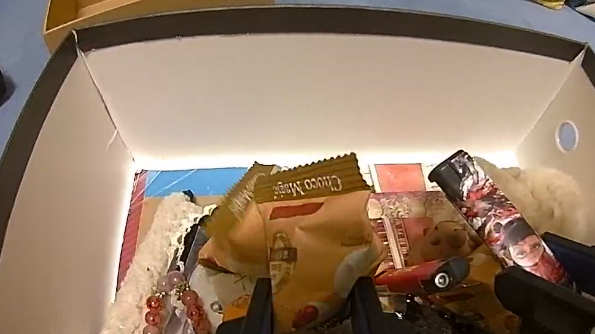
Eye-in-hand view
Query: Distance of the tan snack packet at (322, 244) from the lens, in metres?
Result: 0.104 metres
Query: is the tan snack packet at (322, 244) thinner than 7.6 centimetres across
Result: yep
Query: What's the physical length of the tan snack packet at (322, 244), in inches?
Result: 1.8 inches
